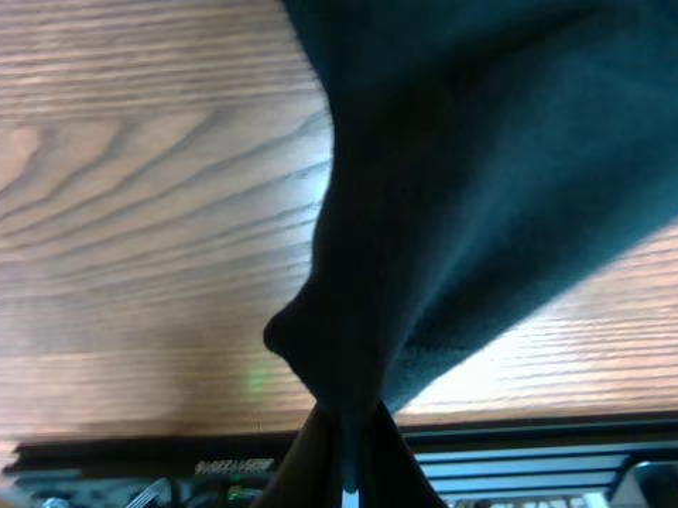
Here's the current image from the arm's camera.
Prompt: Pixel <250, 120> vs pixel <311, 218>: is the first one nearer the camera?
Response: yes

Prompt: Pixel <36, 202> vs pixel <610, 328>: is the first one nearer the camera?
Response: yes

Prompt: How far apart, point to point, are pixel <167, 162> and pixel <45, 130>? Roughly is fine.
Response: 43 mm

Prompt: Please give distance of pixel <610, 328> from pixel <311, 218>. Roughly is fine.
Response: 160 mm

